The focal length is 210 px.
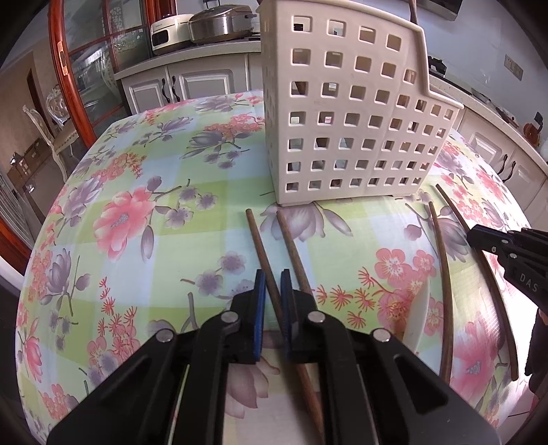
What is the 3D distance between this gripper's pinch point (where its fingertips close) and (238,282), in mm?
23

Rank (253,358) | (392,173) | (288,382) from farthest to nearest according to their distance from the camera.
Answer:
(392,173) > (288,382) > (253,358)

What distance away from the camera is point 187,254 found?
0.14m

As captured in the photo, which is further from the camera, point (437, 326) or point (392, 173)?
point (392, 173)

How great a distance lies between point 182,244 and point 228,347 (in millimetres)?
104

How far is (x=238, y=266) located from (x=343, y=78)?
0.13 metres

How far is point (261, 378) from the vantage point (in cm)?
9.7

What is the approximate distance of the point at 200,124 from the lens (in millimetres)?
271

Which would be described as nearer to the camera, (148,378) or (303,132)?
(148,378)

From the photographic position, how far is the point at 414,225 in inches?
6.27

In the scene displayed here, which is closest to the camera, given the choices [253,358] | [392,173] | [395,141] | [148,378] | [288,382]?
[148,378]

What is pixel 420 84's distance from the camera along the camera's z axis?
84 mm

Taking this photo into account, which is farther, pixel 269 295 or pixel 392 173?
pixel 392 173

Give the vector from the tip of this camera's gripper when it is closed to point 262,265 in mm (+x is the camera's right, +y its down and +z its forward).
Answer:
(-7, -8, 8)

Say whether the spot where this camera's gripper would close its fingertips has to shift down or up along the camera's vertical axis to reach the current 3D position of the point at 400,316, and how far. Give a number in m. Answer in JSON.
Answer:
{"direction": "down", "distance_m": 0.027}

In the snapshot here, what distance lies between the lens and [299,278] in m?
0.13

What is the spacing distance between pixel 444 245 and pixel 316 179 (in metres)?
0.13

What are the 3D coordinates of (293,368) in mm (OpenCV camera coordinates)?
(12, 82, 101)

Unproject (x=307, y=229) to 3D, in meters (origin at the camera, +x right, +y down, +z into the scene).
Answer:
(0.025, 0.003, 0.158)

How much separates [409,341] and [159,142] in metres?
0.34

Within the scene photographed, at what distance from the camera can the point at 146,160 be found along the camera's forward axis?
0.22m

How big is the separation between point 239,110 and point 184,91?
2.145ft

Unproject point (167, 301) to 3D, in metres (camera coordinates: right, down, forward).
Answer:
(-0.071, 0.051, 0.123)

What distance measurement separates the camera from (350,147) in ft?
0.42

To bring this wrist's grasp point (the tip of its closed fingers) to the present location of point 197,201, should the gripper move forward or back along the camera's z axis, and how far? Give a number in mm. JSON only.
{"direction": "forward", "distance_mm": 46}

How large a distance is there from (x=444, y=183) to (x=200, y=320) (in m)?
0.29

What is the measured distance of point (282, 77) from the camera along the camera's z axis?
85 millimetres
